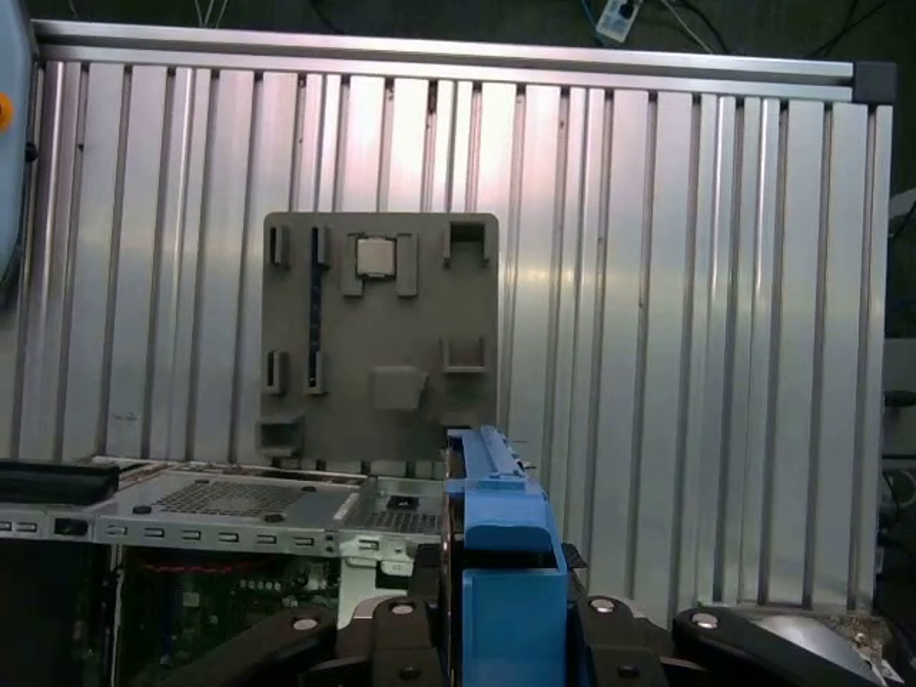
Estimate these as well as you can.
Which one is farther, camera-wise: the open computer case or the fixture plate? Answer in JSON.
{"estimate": "fixture plate"}
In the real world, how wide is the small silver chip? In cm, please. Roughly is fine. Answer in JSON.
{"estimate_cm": 3}
